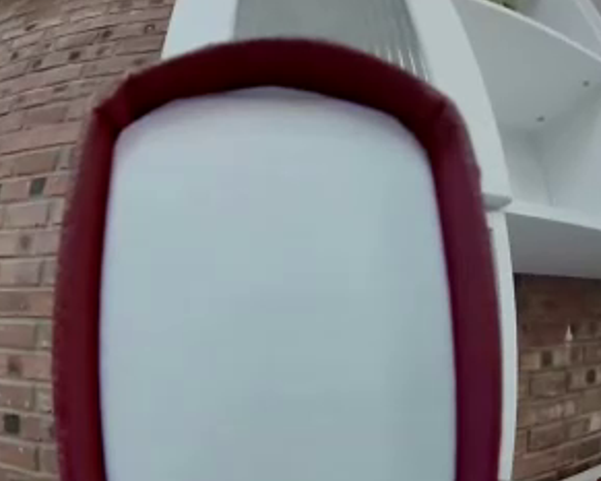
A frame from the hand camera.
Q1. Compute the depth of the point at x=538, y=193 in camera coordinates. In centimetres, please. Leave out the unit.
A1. 58.8

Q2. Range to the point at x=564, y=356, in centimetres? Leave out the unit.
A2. 55.3

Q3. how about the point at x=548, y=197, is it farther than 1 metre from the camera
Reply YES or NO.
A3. NO

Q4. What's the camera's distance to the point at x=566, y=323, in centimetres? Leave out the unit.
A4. 57.7

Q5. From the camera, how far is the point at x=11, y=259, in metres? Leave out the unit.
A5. 0.473

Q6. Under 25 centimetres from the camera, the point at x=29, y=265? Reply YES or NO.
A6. NO

